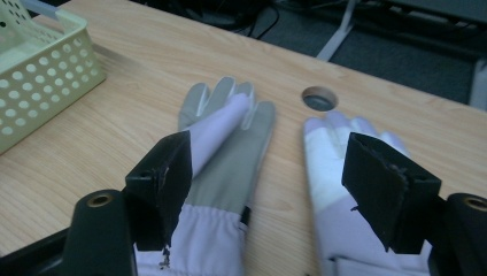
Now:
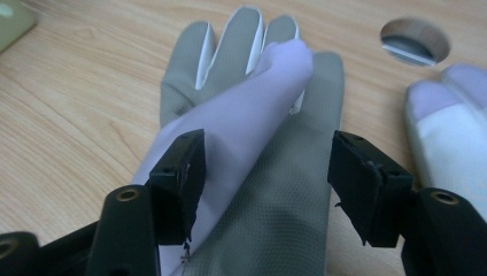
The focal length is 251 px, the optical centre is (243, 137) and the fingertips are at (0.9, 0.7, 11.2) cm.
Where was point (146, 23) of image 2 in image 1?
[170, 82]
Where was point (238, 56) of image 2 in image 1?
[220, 101]
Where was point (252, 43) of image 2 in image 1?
[228, 94]
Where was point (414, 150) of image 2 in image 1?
[303, 149]
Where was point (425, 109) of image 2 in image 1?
[308, 130]
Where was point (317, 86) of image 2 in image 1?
[258, 117]
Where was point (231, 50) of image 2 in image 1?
[217, 97]
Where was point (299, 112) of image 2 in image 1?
[247, 129]
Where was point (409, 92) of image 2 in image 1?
[305, 122]
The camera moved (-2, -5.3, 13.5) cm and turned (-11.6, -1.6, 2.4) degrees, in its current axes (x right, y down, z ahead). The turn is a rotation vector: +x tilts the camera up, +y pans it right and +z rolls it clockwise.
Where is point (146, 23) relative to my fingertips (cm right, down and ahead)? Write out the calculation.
Match in image 1: (170, 82)
Lens distortion: small
Corrected for the turn = (170, 82) rotated by (11.6, 1.6, -2.4) degrees = (169, 29)
Parallax in x = 169 - 146 = 23 px
Pixels from centre = 169 - 243 = -74 px
Depth = (focal length * move right - pixels from centre * move ahead) / parallax = (251 * (-2) - (-74) * 13.5) / 23 = (-502 - (-999)) / 23 = 497 / 23 = 21.6 cm
Right of the camera = (x - centre x) * depth / focal length = (146 - 243) * 21.6 / 251 = -8.3 cm
Down from the camera = (y - centre y) * depth / focal length = (23 - 137) * 21.6 / 251 = -9.8 cm
Offset = (right, down, depth) - fingertips = (-8.3, -9.8, 21.6) - (0.9, 0.7, 11.2) = (-9.2, -10.5, 10.4) cm
If I closed now, would that point be between the fingertips? no
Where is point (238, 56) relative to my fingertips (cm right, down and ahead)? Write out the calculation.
Match in image 1: (220, 101)
Lens distortion: small
Corrected for the turn = (220, 101) rotated by (11.6, 1.6, -2.4) degrees = (223, 48)
Parallax in x = 223 - 238 = -15 px
Pixels from centre = 223 - 243 = -20 px
Depth = (focal length * move right - pixels from centre * move ahead) / parallax = (251 * (-2) - (-20) * 13.5) / (-15) = (-502 - (-270)) / (-15) = -232 / (-15) = 15.5 cm
Right of the camera = (x - centre x) * depth / focal length = (238 - 243) * 15.5 / 251 = -0.3 cm
Down from the camera = (y - centre y) * depth / focal length = (56 - 137) * 15.5 / 251 = -5.0 cm
Offset = (right, down, depth) - fingertips = (-0.3, -5.0, 15.5) - (0.9, 0.7, 11.2) = (-1.2, -5.7, 4.3) cm
If I closed now, would that point be between the fingertips? no
